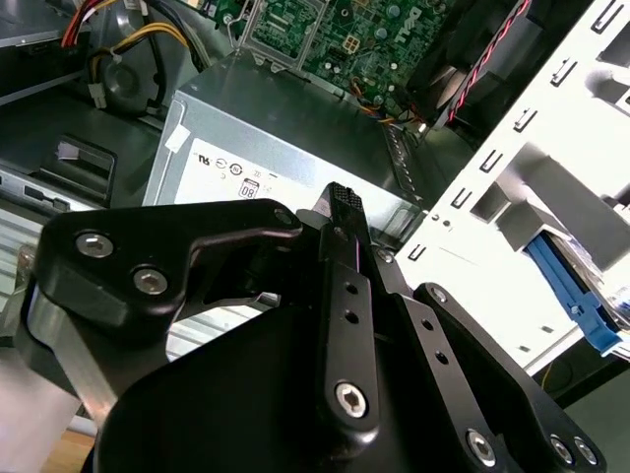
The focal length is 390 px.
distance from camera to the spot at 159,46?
About 12.3 in from the camera.
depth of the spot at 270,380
It's 2.8 in away.
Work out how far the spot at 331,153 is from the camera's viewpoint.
Looks like 8.4 in.
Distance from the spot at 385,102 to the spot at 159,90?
I'd say 7.5 in.
